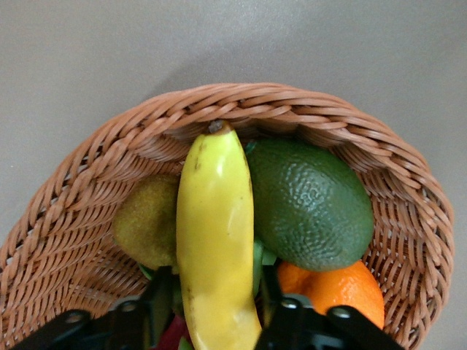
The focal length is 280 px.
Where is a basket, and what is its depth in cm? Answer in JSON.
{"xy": [62, 264], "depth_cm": 18.6}
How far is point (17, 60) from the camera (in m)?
0.179
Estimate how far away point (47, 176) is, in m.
0.206
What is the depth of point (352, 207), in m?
0.139
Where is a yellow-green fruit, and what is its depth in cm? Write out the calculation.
Location: (143, 224)
Edge pixels: (144, 265), (145, 178)
Span in the image = √((145 - 144)² + (265 - 178)²) = 87 px
Physical span ≈ 5.2 cm
Distance from the camera = focal length · physical span / span in the image = 280 · 5.2 / 87 = 16.7 cm
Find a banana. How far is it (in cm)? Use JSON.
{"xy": [214, 202], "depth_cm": 11.8}
